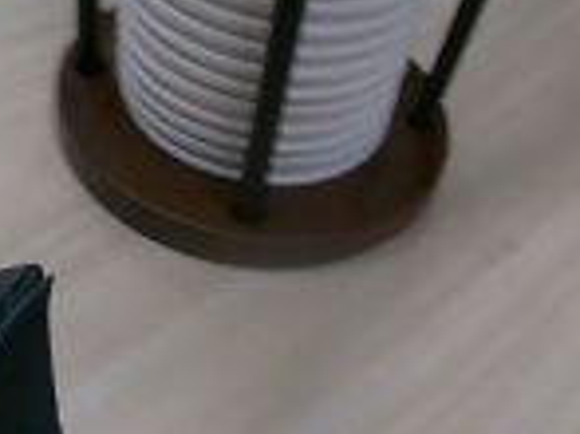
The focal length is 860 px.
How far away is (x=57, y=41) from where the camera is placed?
9.93 inches

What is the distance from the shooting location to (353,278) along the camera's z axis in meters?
0.21

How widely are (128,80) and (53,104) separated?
0.03 meters

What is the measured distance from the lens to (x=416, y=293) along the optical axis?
214 millimetres

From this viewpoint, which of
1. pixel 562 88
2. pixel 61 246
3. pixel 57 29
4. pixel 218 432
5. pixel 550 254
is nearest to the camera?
pixel 218 432

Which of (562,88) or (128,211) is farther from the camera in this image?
(562,88)

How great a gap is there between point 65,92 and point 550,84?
0.16 meters

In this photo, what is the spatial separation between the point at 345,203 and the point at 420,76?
6.3 cm

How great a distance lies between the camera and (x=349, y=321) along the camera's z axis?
20.3 centimetres

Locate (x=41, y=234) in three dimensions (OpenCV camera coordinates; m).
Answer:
(-0.058, 0.004, 0.200)

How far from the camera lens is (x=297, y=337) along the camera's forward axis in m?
0.20

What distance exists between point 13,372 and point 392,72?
143 mm

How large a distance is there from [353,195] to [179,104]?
0.159ft

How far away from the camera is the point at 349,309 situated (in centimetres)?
20.5

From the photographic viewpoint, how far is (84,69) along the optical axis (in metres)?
0.23

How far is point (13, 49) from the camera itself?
0.804 ft

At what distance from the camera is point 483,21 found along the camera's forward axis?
312mm

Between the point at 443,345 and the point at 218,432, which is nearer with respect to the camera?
the point at 218,432

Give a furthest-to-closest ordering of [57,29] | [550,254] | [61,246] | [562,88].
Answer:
[562,88] → [57,29] → [550,254] → [61,246]

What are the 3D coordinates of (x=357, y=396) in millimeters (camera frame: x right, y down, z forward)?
(15, 40, 189)

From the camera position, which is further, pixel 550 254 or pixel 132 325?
pixel 550 254

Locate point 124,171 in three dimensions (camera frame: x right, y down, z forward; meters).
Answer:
(-0.040, -0.011, 0.206)

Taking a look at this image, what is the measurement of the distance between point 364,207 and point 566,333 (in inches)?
2.36
